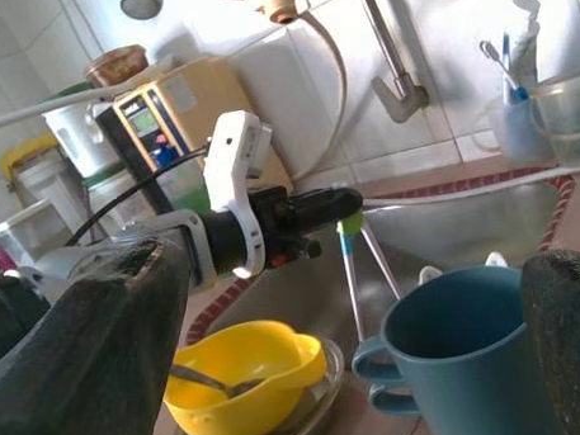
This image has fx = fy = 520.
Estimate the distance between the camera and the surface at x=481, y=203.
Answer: 63.2 cm
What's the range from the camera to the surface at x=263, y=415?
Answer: 34.8 cm
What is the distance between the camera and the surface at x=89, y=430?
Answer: 6.1 cm
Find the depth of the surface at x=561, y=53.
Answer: 57.4 cm
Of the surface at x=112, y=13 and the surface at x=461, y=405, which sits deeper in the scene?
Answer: the surface at x=112, y=13
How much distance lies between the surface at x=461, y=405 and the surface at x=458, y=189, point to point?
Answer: 45.1 cm
